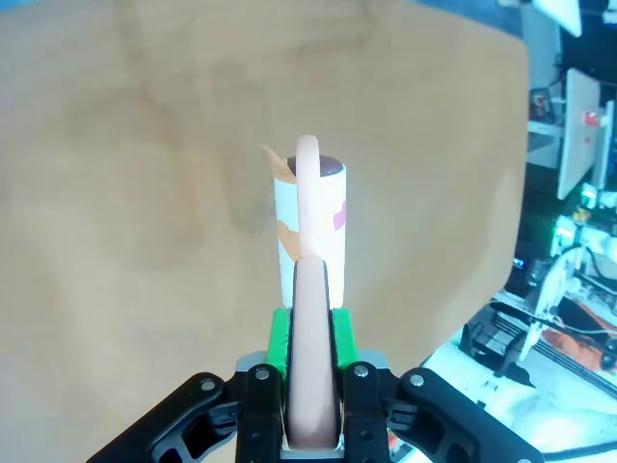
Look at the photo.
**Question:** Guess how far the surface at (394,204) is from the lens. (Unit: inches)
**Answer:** 16.4

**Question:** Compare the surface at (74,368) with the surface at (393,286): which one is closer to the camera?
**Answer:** surface at (74,368)

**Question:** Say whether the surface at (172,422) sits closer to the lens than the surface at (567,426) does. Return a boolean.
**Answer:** true

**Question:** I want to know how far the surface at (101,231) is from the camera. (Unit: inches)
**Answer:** 8.9

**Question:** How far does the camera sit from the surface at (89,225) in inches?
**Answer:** 8.6

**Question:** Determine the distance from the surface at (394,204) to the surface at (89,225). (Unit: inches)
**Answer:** 13.1

